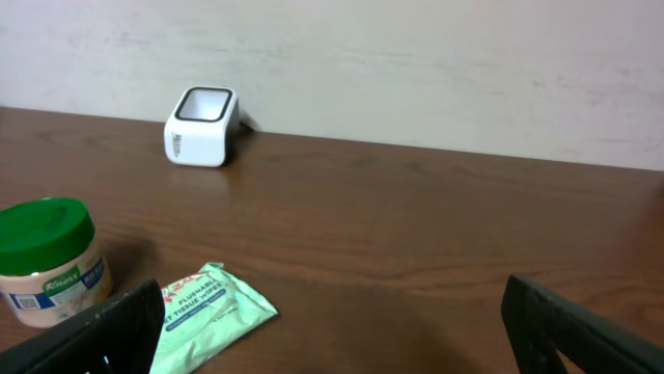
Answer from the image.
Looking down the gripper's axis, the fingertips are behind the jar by 0.112 metres.
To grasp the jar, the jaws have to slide left.
